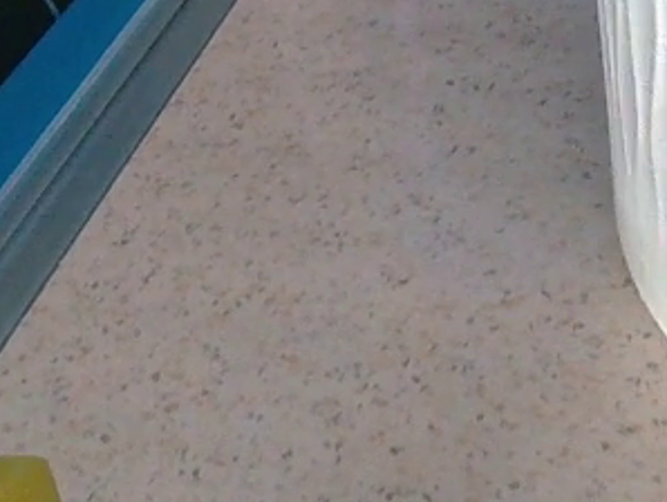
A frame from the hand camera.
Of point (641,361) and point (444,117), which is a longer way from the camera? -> point (444,117)
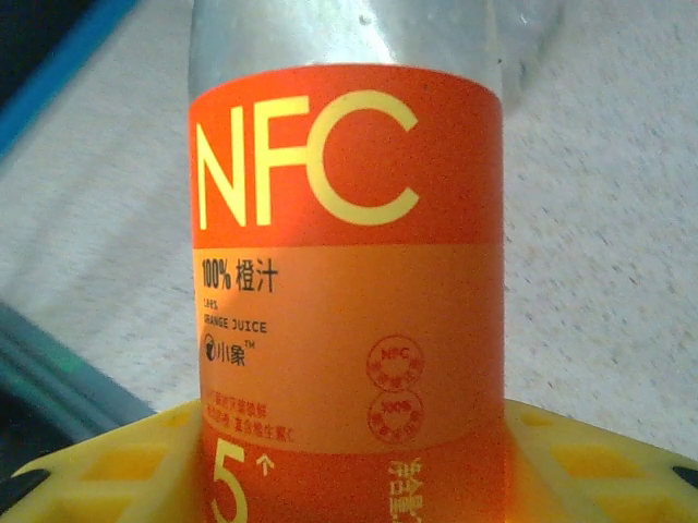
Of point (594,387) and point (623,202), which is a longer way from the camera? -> point (623,202)
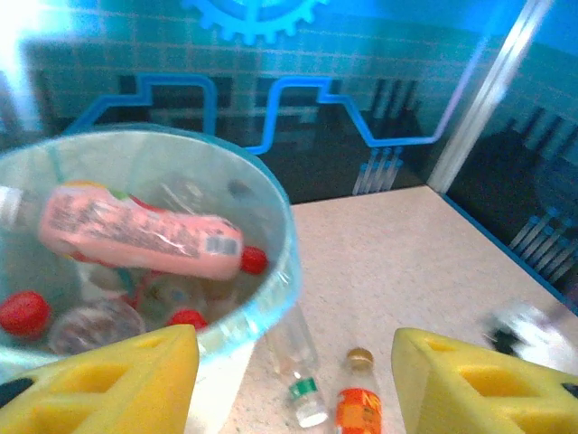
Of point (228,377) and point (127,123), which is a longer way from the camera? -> point (127,123)
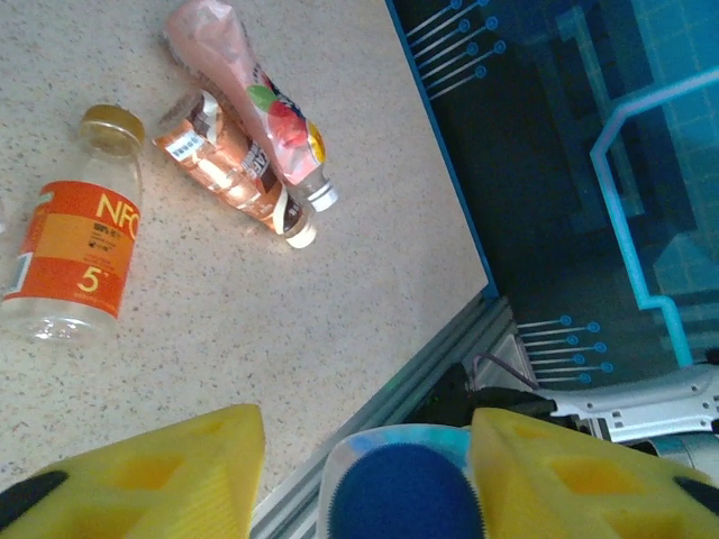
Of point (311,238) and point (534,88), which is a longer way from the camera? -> point (534,88)
